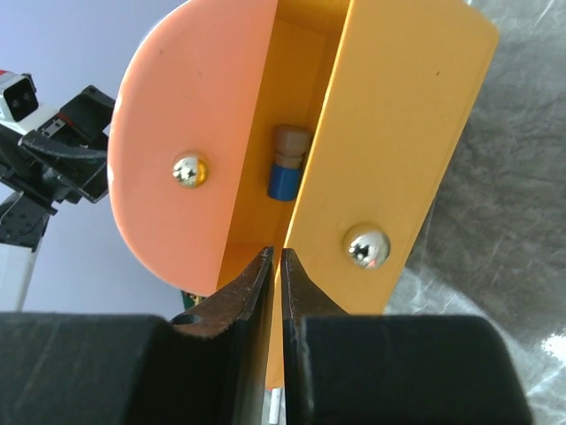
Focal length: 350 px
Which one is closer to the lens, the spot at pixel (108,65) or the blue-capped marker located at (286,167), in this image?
Between the spot at pixel (108,65) and the blue-capped marker located at (286,167), the one closer to the camera is the blue-capped marker located at (286,167).
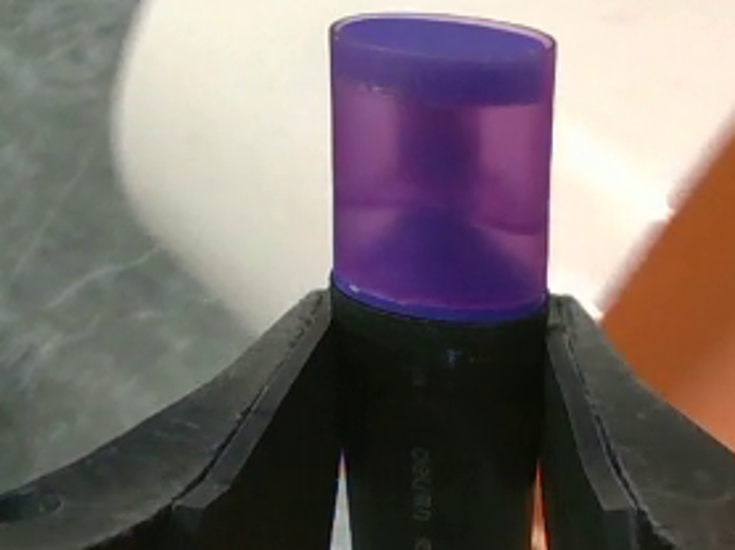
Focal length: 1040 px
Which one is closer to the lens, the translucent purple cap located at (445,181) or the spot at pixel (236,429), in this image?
Between the translucent purple cap located at (445,181) and the spot at pixel (236,429), the one closer to the camera is the spot at pixel (236,429).
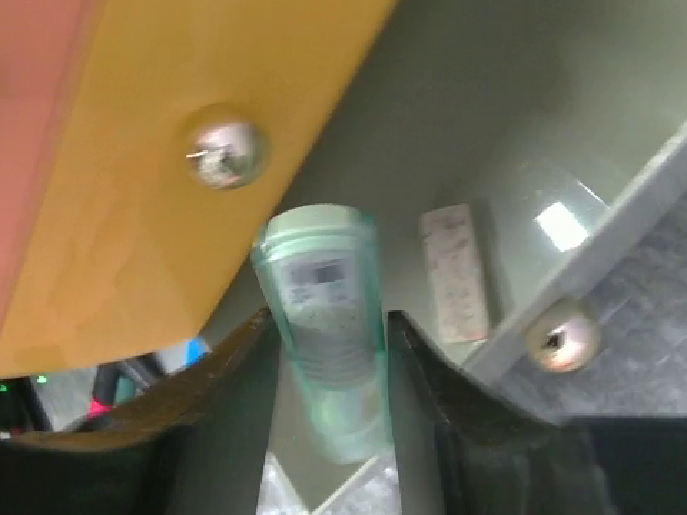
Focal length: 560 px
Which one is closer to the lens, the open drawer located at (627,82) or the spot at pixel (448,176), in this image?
Between the open drawer located at (627,82) and the spot at pixel (448,176), the one closer to the camera is the open drawer located at (627,82).
